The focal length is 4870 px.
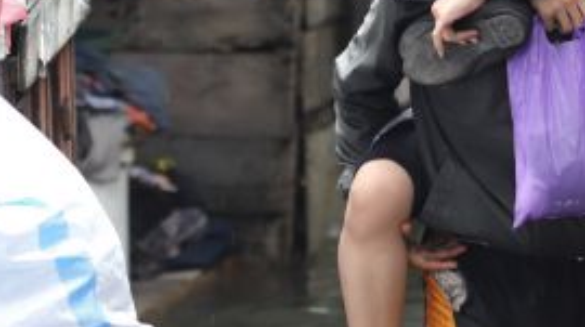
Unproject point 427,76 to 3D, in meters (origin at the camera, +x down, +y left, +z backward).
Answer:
(-0.17, -0.26, -9.46)

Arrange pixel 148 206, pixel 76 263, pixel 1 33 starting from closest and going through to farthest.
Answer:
pixel 76 263
pixel 1 33
pixel 148 206

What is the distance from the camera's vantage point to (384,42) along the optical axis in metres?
9.65

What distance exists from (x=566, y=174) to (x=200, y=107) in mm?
9674

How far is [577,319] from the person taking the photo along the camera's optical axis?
9.96 metres

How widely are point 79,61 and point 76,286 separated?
8.10 metres

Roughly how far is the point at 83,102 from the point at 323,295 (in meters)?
1.84

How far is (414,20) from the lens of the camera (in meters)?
9.57

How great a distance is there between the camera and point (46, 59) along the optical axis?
12211 millimetres

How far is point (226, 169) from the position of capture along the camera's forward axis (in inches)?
744

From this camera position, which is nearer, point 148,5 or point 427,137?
point 427,137

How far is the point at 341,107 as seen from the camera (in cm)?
994

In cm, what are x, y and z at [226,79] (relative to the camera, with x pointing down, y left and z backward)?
(-33, 25, -1875)

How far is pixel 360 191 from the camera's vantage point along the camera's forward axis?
970 centimetres

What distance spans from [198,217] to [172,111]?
0.51 m

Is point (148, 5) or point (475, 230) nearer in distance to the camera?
point (475, 230)

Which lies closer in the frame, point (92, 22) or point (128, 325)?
point (128, 325)

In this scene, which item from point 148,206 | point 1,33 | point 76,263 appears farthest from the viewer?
point 148,206

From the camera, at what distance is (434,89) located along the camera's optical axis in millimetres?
9644

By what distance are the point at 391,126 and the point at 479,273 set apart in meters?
0.35

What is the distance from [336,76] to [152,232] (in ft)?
28.0

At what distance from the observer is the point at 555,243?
9.58 meters

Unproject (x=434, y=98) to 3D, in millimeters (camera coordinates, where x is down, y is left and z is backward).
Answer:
(-129, -282, -9668)
